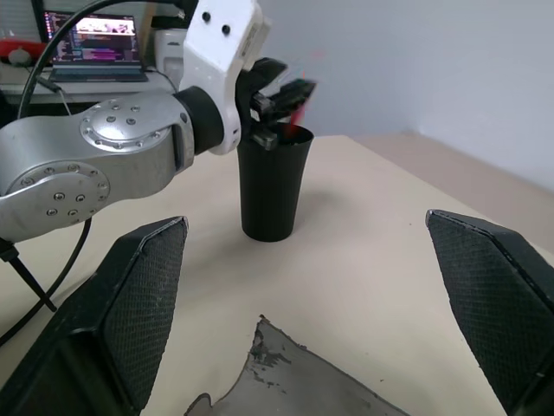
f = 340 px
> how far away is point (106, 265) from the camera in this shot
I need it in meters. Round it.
0.07 meters
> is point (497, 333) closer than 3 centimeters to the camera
no
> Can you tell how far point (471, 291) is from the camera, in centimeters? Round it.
8 centimeters
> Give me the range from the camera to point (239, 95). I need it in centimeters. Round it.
24 centimeters
